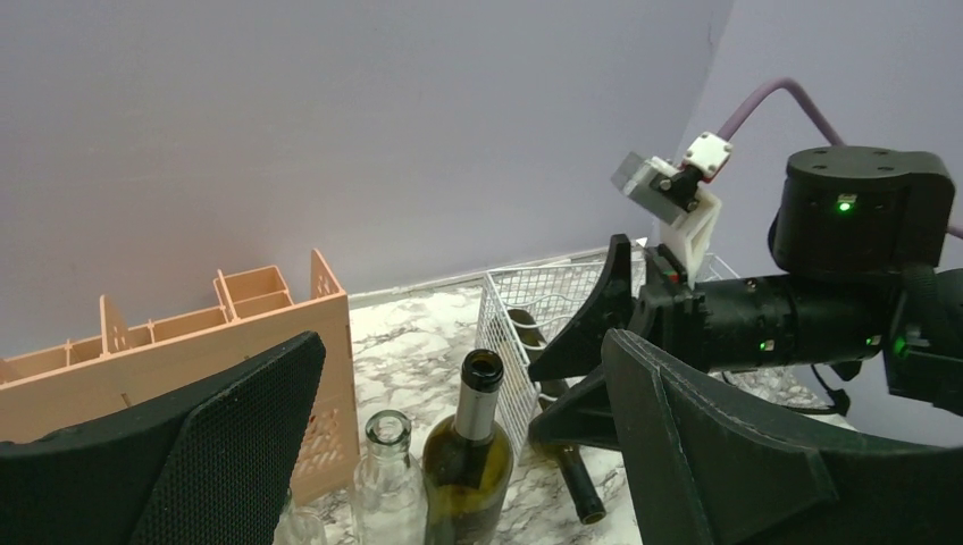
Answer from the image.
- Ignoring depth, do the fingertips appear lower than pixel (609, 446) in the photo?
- No.
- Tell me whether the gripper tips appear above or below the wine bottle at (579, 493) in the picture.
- Above.
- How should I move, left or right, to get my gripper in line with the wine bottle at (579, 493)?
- Right.
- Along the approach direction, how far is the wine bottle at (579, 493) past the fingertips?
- Approx. 0.077 metres.
